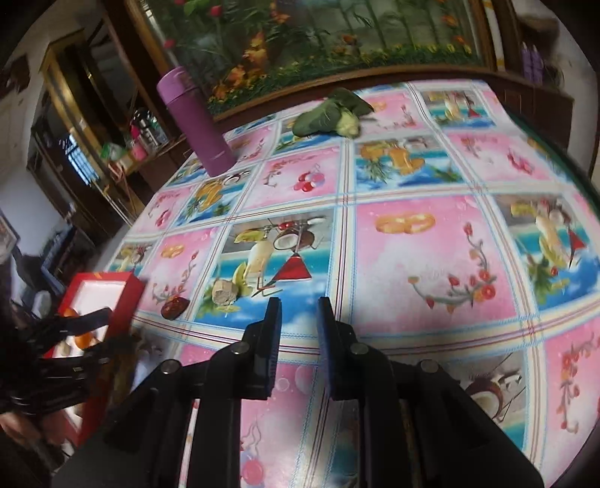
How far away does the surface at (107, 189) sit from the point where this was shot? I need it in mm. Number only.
1681

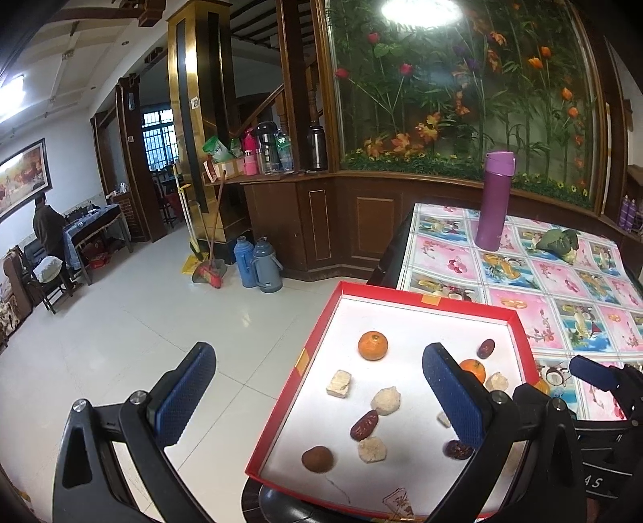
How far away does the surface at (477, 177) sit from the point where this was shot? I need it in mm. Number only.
1147

